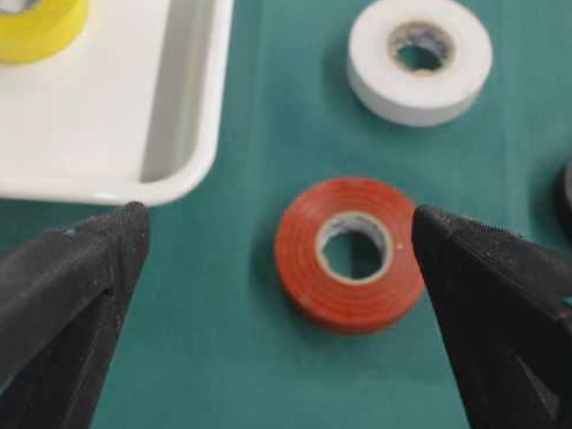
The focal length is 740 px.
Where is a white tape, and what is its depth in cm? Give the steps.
Location: (419, 95)
Opposite edges: (350, 42), (488, 76)
Size in the image = sqrt((488 - 350)**2 + (76 - 42)**2) = 142 px
Physical size ~ 7.5 cm
Depth = focal length * physical size / size in the image = 740 * 7.5 / 142 = 39.1 cm
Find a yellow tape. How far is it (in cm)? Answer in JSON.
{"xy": [16, 1], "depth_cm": 42.2}
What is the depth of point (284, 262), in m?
0.347
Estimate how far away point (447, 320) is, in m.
0.144
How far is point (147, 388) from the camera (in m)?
0.340
